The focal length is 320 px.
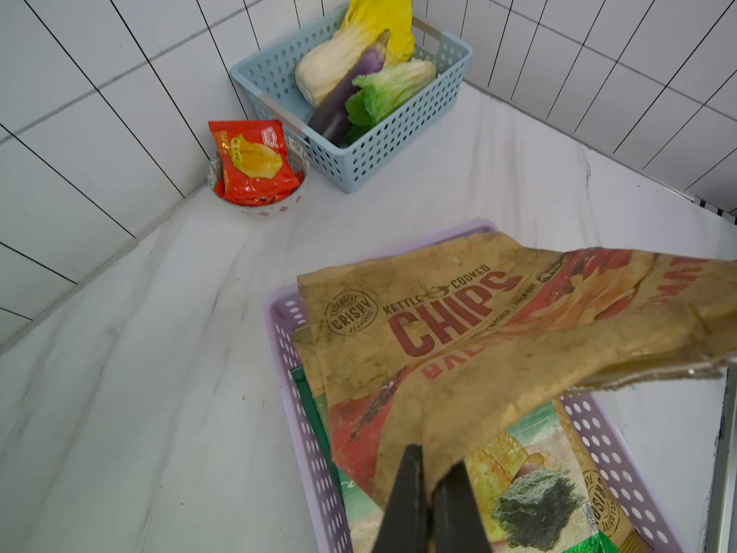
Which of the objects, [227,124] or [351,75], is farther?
[351,75]

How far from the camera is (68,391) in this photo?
35.9cm

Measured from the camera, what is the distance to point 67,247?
392 millimetres

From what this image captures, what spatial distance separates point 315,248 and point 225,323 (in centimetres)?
13.1

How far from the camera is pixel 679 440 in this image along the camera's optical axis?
31.9cm

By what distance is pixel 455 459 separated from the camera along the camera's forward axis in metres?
0.075

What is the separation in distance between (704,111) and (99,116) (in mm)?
782

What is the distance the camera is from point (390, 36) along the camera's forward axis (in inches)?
18.11

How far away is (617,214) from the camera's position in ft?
1.446

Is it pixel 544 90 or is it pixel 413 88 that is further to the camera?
pixel 544 90

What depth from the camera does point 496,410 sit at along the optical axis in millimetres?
85

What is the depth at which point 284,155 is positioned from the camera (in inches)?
16.56

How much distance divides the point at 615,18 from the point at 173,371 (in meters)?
0.725

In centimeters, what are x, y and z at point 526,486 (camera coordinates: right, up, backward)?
(12.6, -15.6, -23.8)

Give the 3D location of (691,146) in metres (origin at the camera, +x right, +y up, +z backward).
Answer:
(0.523, 0.199, -0.449)

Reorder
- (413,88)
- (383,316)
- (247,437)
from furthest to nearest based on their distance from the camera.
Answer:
(413,88)
(247,437)
(383,316)

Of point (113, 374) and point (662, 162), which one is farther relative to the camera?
point (662, 162)

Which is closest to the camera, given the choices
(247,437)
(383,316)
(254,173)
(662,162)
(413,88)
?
(383,316)

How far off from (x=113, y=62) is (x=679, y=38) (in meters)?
0.694

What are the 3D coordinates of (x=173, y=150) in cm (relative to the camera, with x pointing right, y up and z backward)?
(-24.4, 15.0, -43.8)

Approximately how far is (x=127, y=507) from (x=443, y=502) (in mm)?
373

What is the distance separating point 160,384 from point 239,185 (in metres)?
0.218

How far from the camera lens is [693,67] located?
15.53 inches
